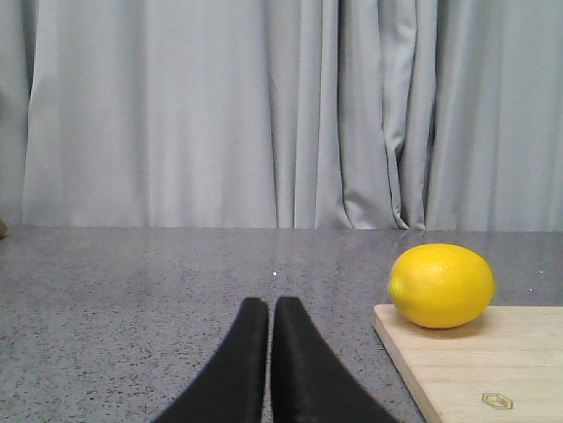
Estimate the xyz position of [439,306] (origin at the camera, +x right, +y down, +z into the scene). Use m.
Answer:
(0.116, 0.069, 0.357)

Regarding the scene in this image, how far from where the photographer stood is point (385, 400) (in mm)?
323

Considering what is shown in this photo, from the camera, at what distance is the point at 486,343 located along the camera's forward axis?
0.366 meters

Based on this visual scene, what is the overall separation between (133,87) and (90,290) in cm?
33.2

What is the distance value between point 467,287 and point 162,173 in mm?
502

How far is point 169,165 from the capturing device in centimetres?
72.9

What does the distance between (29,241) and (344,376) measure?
2.155 ft

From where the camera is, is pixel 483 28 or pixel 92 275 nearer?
pixel 92 275

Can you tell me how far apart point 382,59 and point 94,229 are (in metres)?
0.485

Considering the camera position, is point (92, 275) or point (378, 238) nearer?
point (92, 275)

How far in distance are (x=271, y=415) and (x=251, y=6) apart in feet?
2.149

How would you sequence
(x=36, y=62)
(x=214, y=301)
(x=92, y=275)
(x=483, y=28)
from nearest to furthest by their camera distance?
(x=214, y=301) < (x=92, y=275) < (x=36, y=62) < (x=483, y=28)

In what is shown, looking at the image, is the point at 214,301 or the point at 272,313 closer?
the point at 272,313

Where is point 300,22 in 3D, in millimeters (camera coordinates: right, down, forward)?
(27, -266, 671)

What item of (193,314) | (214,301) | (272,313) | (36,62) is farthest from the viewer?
(36,62)

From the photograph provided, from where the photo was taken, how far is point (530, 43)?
2.369 feet

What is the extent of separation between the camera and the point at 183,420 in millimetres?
67

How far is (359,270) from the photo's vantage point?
0.569 metres

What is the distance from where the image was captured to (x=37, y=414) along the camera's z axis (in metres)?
0.297

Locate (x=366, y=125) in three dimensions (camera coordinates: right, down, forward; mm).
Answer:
(125, -126, 706)

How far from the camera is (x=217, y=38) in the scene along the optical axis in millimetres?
674

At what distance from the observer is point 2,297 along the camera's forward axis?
1.521ft

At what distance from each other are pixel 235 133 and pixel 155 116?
0.127m
